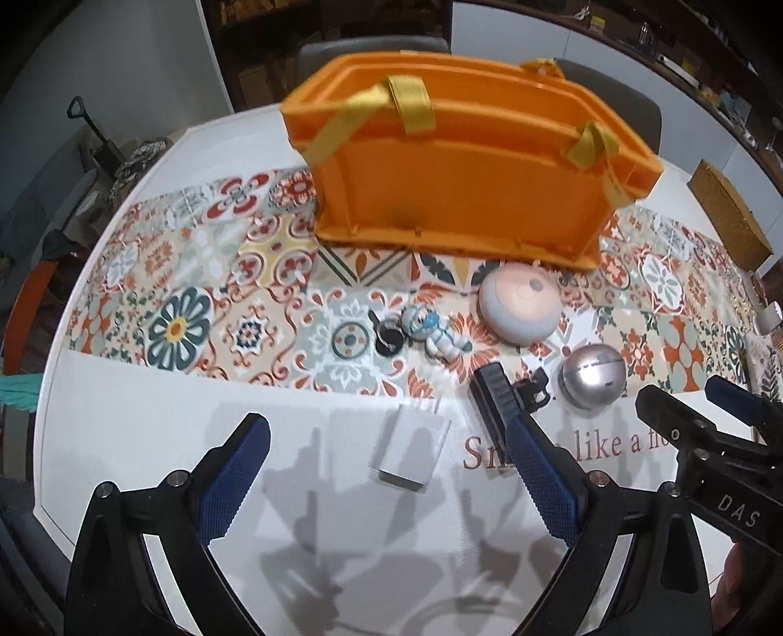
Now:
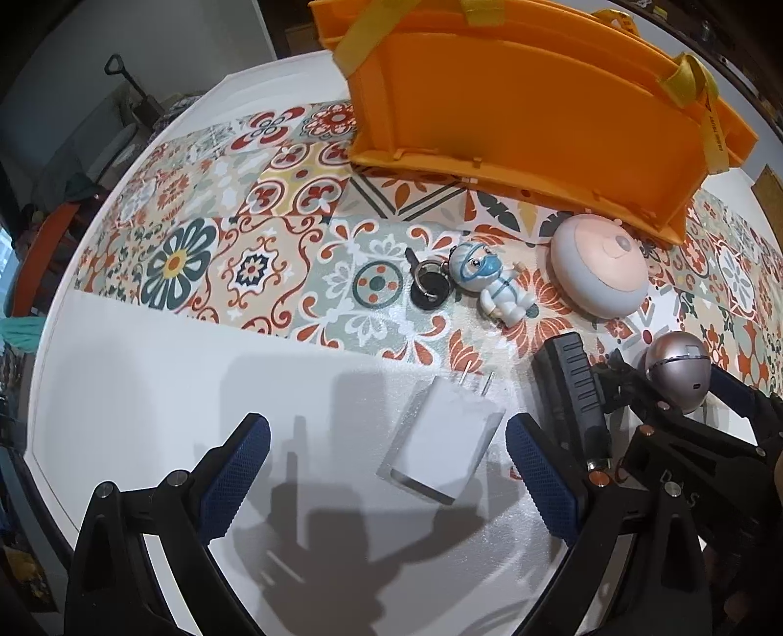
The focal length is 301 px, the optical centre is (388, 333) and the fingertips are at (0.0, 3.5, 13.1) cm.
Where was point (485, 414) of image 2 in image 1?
[438, 425]
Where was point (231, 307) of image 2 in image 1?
[237, 366]
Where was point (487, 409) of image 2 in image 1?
[439, 422]
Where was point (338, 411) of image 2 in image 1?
[334, 437]
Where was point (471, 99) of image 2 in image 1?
[410, 186]
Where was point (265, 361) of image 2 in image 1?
[272, 407]
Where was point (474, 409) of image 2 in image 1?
[430, 423]
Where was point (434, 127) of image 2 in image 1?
[382, 207]
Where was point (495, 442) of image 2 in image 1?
[447, 444]
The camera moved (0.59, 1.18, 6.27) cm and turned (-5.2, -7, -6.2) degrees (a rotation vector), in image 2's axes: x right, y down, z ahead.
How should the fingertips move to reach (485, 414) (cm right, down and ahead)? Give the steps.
Match in image 1: (438, 425)
Lens distortion: too large to triangulate
Depth ≈ 12.3 cm
Right of the camera ≈ 4.2 cm
Down from the camera ≈ 3.5 cm
From the fingertips = (right, down, depth) - fingertips = (4.2, 3.5, 12.3) - (0.0, 3.5, 13.1) = (4.2, 0.0, -0.8) cm
Would closing now pinch that exact spot? maybe
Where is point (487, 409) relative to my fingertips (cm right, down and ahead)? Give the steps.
Match in image 1: (439, 422)
Lens distortion: too large to triangulate
Depth ≈ 12.4 cm
Right of the camera ≈ 4.3 cm
Down from the camera ≈ 3.4 cm
From the fingertips = (right, down, depth) - fingertips = (4.3, 3.4, 12.4) - (0.0, 3.5, 13.1) = (4.3, -0.1, -0.7) cm
Would closing now pinch that exact spot? maybe
